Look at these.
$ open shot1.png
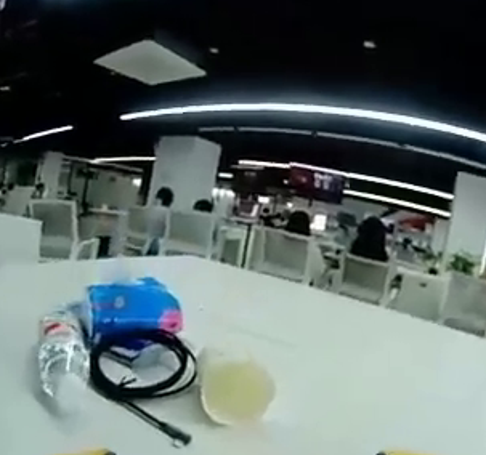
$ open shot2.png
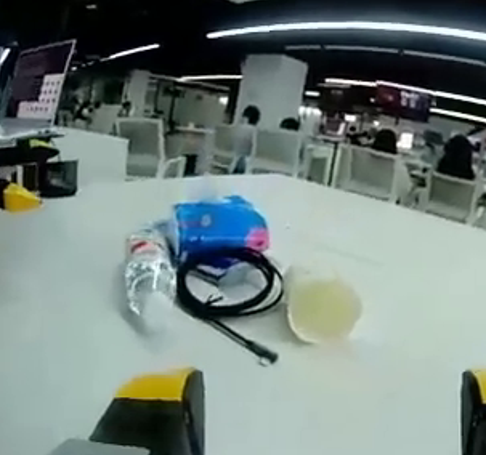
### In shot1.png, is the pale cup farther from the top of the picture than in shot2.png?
Yes

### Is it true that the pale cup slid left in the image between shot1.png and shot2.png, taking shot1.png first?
No

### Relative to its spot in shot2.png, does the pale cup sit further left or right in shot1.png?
Left

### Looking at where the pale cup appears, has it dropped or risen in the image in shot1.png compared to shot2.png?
Dropped

